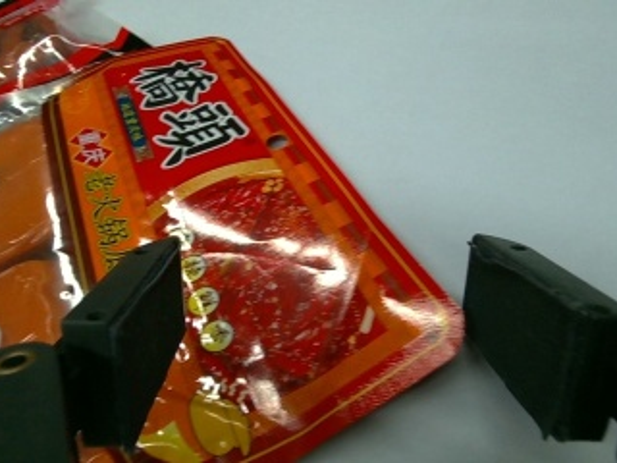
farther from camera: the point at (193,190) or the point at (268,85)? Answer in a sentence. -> The point at (268,85) is farther.
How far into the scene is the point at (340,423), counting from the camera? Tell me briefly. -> About 95 millimeters.
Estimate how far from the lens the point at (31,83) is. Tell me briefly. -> 195 millimeters, roughly.
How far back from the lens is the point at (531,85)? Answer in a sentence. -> I'd estimate 146 millimeters.
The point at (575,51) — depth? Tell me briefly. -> 149 millimeters from the camera.
